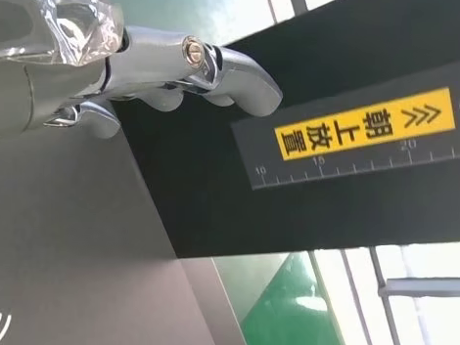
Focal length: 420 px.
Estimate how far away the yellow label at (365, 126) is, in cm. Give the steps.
True size ≈ 1.8 cm
Edge pixels: (361, 108), (370, 145)
Size in the image = √((370 − 361)² + (145 − 108)²) = 38 px
Depth = focal length × true size / size in the image = 420 × 1.8 / 38 = 19.9 cm
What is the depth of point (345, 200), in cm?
22.0
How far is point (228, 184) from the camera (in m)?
0.256
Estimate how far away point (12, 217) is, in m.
0.218
